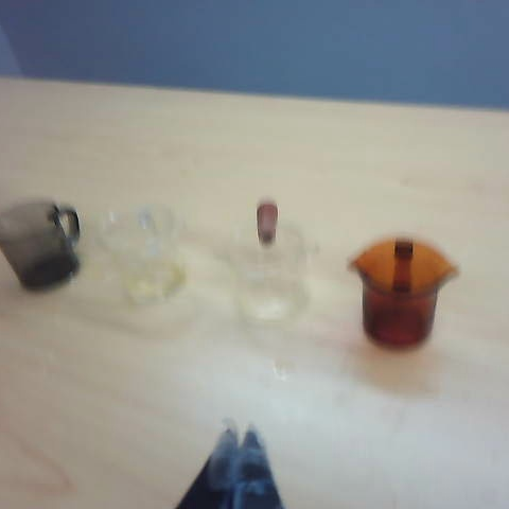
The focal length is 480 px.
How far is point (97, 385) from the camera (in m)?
0.340
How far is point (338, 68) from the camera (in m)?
1.193
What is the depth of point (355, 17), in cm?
110.0
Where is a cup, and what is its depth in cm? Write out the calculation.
Location: (37, 233)
Endpoints: (23, 203), (53, 284)
Size in pixels = sqrt((53 - 23)^2 + (284 - 203)^2) = 86 px
Real size: about 7.6 cm
Distance from the camera = focal length * real size / size in pixels = 480 * 7.6 / 86 = 42.4 cm
